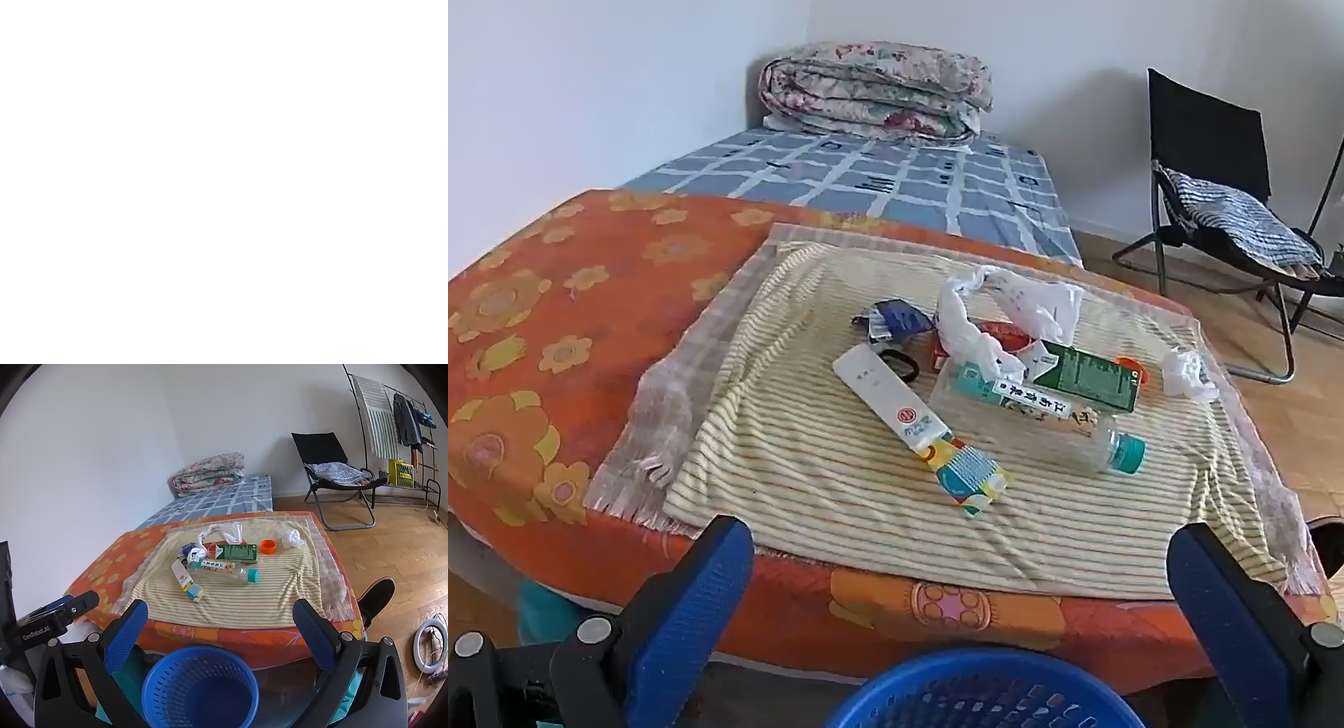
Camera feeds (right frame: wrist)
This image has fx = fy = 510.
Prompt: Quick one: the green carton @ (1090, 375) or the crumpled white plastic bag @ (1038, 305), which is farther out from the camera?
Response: the crumpled white plastic bag

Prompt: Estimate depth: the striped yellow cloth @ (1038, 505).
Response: 379 mm

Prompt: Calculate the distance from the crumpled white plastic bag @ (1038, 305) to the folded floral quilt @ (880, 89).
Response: 1252 mm

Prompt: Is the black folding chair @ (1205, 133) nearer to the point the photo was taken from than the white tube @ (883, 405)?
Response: no

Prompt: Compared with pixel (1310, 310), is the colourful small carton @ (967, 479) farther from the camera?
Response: no

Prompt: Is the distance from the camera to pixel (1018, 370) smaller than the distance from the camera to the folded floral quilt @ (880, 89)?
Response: yes

